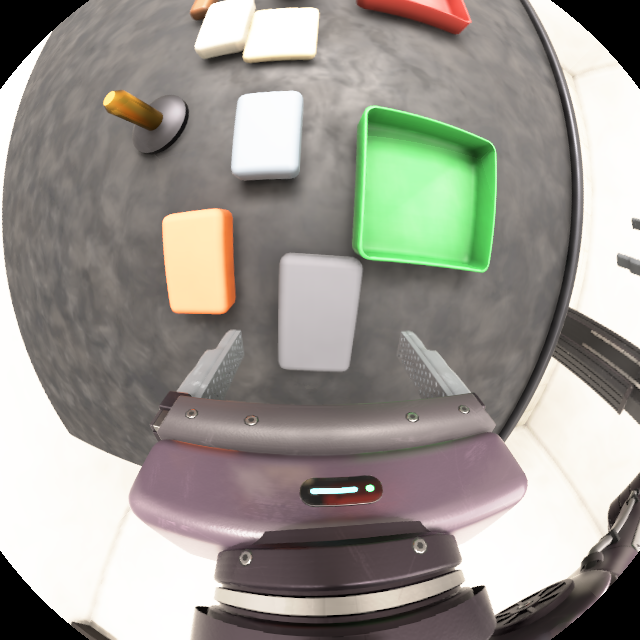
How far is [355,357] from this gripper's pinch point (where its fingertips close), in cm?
9.7

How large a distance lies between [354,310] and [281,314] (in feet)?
0.21

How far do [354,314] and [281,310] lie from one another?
6.3 centimetres

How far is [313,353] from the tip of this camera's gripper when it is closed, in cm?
5.5

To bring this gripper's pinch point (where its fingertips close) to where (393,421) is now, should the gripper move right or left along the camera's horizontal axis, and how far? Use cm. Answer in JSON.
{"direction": "right", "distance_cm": 2.2}

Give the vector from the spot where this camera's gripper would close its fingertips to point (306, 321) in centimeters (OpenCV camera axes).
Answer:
(-1.3, -1.5, 4.1)

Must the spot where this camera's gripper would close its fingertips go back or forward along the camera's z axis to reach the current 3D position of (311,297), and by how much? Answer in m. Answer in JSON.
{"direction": "forward", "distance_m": 0.033}

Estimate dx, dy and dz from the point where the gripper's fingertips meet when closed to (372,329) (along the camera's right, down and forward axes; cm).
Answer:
(5.2, -0.7, 7.5)

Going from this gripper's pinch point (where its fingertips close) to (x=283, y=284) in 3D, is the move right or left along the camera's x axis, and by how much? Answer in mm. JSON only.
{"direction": "left", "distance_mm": 31}

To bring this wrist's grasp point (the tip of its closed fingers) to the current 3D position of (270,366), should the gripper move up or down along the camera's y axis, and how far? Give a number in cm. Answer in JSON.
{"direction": "down", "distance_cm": 3.4}

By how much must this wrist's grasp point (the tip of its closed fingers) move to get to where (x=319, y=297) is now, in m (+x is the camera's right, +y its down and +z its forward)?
(-0.002, -0.035, 0.033)

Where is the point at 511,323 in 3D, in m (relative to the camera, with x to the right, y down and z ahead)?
(0.254, 0.005, 0.244)

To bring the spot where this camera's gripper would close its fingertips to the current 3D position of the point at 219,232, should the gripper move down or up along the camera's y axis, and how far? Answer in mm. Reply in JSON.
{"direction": "up", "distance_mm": 85}

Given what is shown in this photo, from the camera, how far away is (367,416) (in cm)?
6.9

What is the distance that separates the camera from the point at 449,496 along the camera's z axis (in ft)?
0.13

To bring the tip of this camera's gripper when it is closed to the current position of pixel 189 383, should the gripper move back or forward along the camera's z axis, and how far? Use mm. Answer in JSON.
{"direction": "back", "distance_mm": 65}

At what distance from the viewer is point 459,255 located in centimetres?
20.7

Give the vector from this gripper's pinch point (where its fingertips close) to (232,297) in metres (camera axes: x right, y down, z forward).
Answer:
(-0.079, -0.037, 0.039)

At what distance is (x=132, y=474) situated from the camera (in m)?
0.98

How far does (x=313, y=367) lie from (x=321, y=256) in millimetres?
102
